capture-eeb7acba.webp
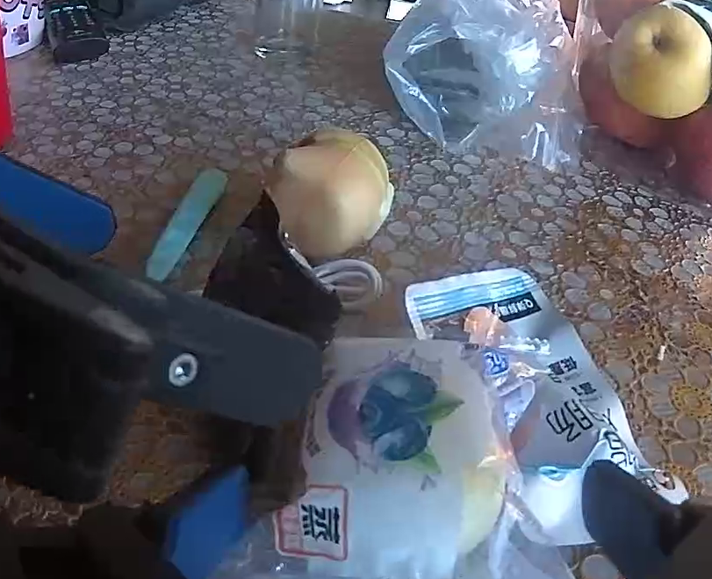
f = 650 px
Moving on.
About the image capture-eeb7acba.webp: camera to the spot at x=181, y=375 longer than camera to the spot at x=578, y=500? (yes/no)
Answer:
no
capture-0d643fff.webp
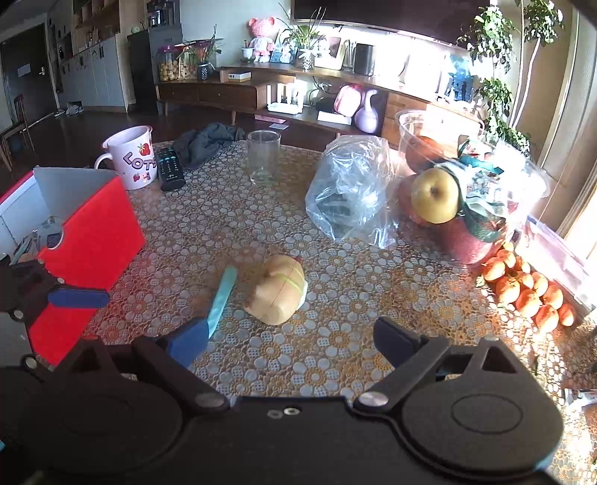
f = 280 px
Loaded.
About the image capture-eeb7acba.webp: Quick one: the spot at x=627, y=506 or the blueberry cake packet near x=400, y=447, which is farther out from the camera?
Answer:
The farther one is the blueberry cake packet near x=400, y=447.
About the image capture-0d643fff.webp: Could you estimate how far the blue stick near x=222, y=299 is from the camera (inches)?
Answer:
Somewhere near 10.7 inches.
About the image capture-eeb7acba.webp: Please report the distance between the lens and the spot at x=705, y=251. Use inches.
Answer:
12.5 inches or so.
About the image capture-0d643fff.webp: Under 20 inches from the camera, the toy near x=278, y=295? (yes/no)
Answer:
yes
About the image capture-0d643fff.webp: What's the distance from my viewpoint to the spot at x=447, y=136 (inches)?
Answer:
13.8 inches or so.
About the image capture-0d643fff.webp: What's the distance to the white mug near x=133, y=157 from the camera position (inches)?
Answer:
I'd say 15.3 inches.
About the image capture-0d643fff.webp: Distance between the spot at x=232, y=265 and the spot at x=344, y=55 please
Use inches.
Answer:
Roughly 67.5 inches.
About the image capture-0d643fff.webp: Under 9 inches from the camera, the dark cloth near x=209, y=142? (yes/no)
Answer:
no
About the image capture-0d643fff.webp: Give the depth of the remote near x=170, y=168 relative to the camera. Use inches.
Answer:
Approximately 17.5 inches.
